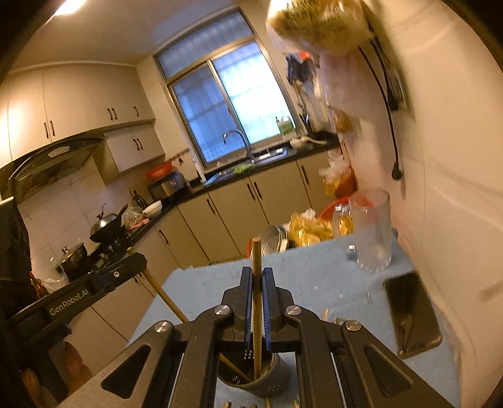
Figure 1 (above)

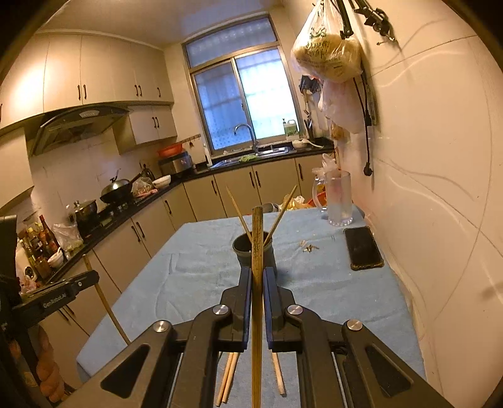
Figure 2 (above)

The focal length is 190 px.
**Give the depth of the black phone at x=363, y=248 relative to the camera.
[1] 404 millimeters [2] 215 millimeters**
1

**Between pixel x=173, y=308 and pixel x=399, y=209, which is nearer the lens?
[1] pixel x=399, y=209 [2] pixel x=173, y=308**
2

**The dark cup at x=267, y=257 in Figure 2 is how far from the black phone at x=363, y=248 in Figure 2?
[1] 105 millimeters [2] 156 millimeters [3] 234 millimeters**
3

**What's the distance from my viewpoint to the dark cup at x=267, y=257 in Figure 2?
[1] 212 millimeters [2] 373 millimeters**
2

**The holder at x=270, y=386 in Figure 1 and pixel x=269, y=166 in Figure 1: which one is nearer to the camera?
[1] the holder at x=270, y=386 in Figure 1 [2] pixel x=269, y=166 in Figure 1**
1

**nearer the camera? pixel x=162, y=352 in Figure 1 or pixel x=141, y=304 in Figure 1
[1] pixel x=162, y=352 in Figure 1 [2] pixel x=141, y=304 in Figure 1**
1

